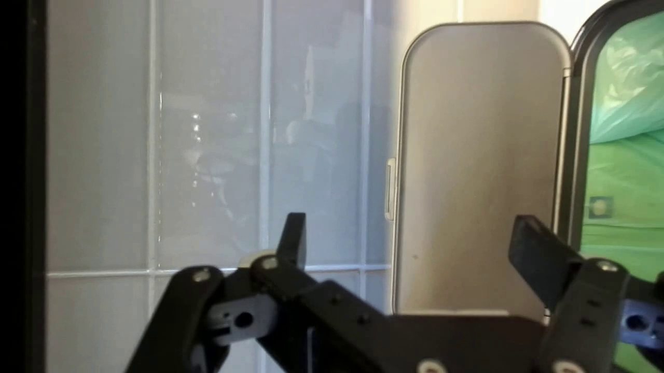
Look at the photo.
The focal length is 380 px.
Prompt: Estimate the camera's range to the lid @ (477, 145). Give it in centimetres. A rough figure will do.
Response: 27cm

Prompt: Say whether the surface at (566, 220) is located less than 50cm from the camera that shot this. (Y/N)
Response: Y

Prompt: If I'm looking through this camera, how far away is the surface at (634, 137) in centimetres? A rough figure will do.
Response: 26cm

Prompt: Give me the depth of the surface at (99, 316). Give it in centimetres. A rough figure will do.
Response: 36cm

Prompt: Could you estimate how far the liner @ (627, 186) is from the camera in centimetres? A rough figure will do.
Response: 26cm

